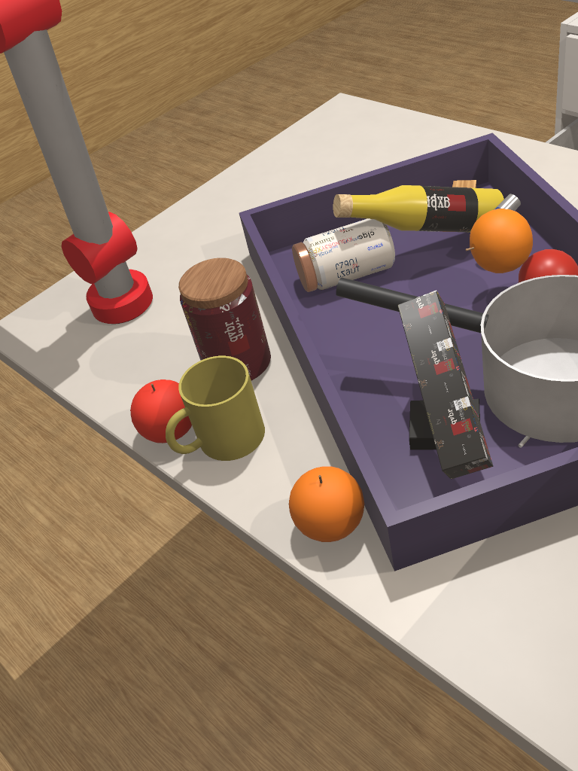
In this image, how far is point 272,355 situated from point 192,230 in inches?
13.88

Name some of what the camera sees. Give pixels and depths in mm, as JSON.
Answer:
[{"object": "jar", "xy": [224, 313], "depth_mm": 940}, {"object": "box", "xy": [444, 386], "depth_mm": 825}]

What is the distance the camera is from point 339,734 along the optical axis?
4.882ft

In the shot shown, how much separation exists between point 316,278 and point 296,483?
1.199 ft

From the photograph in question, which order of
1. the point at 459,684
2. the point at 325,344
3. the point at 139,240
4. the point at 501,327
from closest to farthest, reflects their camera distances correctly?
1. the point at 459,684
2. the point at 501,327
3. the point at 325,344
4. the point at 139,240

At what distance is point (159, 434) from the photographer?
0.94m

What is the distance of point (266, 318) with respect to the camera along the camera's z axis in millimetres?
1111

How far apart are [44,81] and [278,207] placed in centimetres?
37.7

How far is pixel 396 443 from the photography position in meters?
0.91

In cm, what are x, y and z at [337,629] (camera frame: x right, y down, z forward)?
(9.9, 49.4, 163.9)

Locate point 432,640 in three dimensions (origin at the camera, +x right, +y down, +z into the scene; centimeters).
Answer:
(13.1, 23.3, 73.9)

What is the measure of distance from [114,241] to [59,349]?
177 millimetres

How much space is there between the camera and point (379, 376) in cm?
98.8

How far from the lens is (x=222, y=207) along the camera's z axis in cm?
134.0

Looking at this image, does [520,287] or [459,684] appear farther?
[520,287]

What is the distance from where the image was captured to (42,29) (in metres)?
0.89

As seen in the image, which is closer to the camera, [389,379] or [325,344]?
[389,379]

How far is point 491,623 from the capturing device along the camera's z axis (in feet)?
2.43
